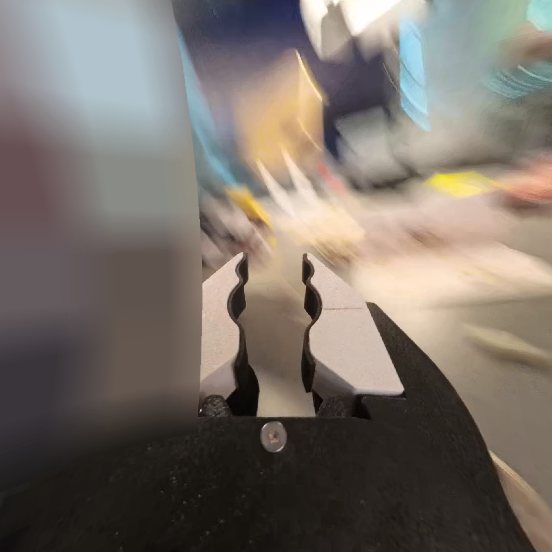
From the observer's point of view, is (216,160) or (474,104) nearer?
(216,160)

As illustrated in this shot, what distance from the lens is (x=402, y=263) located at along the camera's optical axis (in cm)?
29.4

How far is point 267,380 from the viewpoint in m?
0.199

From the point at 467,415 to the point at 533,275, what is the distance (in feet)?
0.833

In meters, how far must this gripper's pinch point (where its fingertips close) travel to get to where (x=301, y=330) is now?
0.116

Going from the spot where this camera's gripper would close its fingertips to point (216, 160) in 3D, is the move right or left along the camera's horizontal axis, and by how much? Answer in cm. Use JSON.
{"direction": "left", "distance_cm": 42.6}

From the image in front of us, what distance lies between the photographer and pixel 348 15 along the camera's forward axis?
64.2 cm

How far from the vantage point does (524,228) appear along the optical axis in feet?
0.934

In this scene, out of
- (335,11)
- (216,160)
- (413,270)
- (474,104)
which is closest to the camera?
(413,270)

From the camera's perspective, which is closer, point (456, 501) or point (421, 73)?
point (456, 501)

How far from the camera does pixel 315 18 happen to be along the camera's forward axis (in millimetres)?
629

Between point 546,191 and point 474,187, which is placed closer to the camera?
point 546,191

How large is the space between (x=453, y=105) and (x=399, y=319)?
8.507 ft

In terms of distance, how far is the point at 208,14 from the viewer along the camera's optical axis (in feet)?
4.341

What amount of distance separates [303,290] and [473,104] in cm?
257.9

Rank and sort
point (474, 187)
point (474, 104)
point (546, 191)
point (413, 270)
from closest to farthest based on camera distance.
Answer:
point (413, 270) < point (546, 191) < point (474, 187) < point (474, 104)

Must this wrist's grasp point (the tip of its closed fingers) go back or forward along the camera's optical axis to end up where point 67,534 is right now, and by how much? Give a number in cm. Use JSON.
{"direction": "back", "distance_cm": 11.5}

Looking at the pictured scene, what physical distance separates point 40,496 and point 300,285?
0.289 meters

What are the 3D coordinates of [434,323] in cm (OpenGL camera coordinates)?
(13.9, -4.2, -20.2)

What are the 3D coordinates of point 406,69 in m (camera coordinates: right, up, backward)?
(1.047, 1.659, -1.860)

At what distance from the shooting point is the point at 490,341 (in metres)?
0.174

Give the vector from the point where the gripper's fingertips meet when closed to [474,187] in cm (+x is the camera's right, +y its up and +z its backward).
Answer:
(36.8, 15.1, -27.6)

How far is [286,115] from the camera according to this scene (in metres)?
0.674

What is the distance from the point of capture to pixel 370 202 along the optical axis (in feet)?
1.804

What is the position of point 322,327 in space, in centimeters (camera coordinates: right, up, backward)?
(1.7, -1.8, -8.2)
